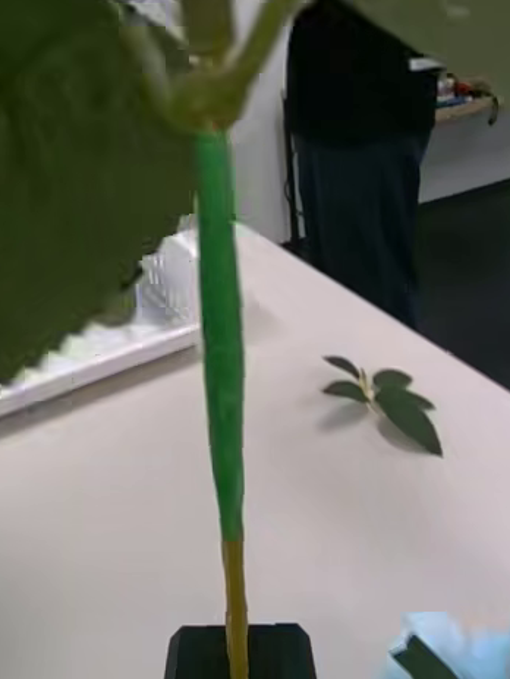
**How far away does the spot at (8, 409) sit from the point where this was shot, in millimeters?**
602 mm

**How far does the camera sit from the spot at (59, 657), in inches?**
15 in

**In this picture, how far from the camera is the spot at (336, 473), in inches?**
20 in

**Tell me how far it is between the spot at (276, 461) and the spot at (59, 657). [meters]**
0.24 m

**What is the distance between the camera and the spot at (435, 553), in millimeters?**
437 mm

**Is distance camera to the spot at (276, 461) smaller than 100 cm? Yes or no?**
yes

